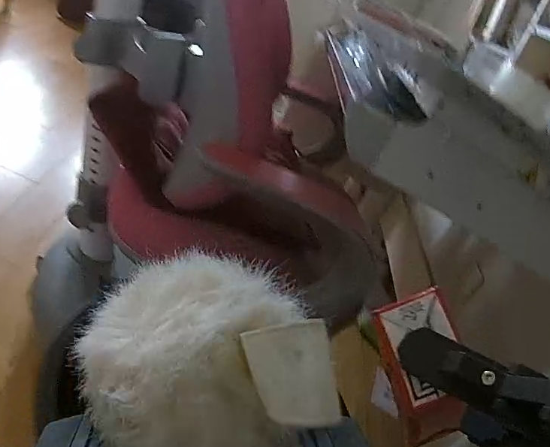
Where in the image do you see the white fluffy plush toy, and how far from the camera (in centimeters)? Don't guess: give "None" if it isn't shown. (x=189, y=388), 9.0 centimetres
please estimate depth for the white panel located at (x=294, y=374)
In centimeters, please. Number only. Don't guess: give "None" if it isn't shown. 9.3
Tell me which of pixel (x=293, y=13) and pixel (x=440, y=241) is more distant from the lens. pixel (x=293, y=13)
